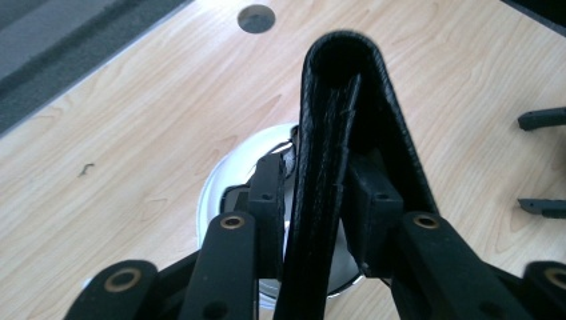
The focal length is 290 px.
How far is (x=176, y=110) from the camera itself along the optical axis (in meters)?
0.332

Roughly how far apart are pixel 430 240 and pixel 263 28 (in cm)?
36.6

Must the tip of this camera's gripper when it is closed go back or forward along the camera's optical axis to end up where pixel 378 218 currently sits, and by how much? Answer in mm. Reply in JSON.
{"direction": "back", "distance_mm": 40}

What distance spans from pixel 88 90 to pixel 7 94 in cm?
102.7

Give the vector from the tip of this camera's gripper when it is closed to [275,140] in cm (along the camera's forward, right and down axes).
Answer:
(8.0, -1.5, -2.1)

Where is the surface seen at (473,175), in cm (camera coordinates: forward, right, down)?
(30.6, 20.2, 1.6)

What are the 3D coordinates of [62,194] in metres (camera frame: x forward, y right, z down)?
(0.299, -0.230, 0.035)

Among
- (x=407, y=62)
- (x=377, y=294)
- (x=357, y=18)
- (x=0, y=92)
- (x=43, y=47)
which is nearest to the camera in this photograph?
(x=377, y=294)

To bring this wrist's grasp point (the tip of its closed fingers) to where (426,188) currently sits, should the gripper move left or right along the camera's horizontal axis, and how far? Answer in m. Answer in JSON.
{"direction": "right", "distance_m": 0.034}

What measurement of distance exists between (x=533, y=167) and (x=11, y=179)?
1.826 ft

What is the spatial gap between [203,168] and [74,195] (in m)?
0.136

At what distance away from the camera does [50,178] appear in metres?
0.304

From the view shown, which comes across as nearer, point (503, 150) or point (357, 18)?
point (503, 150)

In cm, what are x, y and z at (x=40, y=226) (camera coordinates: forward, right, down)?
(28.8, -24.3, 6.6)

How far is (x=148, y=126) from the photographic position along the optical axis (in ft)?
1.066

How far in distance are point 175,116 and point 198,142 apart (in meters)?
0.043

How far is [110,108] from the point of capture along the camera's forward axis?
1.090ft

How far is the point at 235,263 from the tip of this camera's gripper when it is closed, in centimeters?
6.0

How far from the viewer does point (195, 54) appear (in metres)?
0.359

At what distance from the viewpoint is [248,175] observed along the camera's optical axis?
0.181 metres

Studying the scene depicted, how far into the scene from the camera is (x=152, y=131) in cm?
32.3

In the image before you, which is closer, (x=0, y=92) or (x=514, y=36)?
(x=514, y=36)

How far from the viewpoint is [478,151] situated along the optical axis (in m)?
0.315

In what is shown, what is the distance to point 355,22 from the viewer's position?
375mm

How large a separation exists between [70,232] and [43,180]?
0.068m

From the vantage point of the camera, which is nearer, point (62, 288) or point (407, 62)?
point (62, 288)

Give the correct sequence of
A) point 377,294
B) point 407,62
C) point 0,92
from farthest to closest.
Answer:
point 0,92 → point 407,62 → point 377,294
